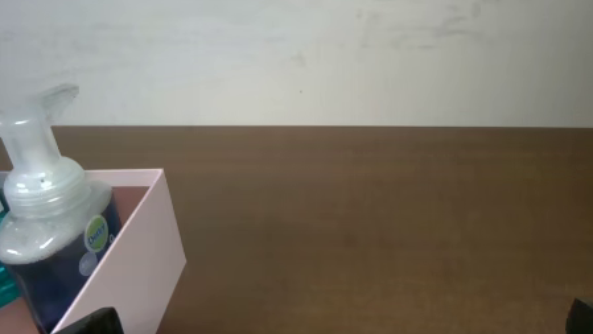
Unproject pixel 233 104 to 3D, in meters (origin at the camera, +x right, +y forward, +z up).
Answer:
(-0.091, 0.640, 0.091)

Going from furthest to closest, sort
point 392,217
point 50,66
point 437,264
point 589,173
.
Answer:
point 50,66
point 589,173
point 392,217
point 437,264

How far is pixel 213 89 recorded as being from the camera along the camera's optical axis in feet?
2.08

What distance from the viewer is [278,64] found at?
23.71 inches

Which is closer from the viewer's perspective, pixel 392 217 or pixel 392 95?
pixel 392 217

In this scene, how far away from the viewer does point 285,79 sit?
61.1 centimetres

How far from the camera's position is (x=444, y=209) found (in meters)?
0.43

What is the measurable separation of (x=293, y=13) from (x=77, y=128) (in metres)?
0.37

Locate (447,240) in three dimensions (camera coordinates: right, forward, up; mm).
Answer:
(139, 384, -68)

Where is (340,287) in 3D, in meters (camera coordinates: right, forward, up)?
(0.036, 0.343, -0.097)

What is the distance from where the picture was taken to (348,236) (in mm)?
400

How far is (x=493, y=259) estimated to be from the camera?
35.7cm

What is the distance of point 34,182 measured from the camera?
254 mm

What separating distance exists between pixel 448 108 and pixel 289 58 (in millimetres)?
234

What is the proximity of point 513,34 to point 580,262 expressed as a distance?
1.048ft

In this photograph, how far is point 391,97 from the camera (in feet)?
1.97

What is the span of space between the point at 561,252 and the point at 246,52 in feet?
1.49

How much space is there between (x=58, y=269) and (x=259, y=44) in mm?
413

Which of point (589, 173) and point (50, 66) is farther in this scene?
point (50, 66)

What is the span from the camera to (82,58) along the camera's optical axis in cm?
63.8

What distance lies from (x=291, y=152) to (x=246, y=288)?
0.25 meters

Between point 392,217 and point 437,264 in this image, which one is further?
point 392,217

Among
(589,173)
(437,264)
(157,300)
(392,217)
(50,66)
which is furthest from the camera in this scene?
(50,66)
